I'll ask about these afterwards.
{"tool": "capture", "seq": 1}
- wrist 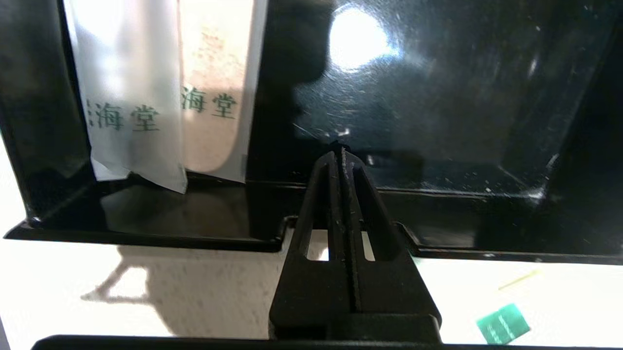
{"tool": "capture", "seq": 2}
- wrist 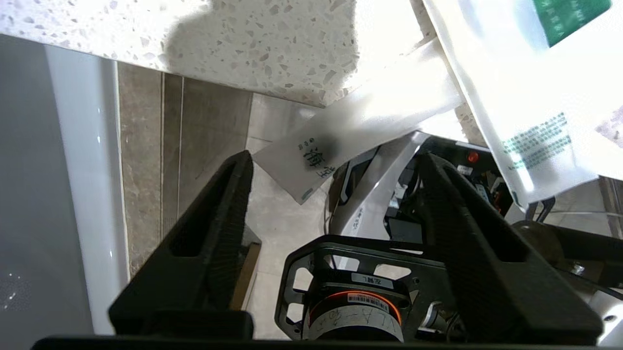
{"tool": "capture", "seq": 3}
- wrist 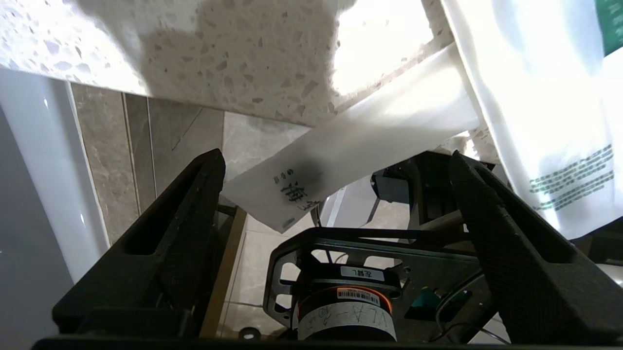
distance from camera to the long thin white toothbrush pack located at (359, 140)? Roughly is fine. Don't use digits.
thirteen centimetres
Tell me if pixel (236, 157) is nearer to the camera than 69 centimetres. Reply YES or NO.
NO
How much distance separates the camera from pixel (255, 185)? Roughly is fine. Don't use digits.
thirteen centimetres
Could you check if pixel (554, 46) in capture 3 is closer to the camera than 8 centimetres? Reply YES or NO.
NO
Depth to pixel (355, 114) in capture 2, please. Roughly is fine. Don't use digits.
sixteen centimetres
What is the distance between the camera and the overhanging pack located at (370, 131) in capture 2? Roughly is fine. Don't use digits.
sixteen centimetres
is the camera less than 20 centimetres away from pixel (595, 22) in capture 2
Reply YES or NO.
YES
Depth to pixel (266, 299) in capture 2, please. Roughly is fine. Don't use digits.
one hundred forty-two centimetres
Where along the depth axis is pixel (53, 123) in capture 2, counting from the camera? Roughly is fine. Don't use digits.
forty-three centimetres
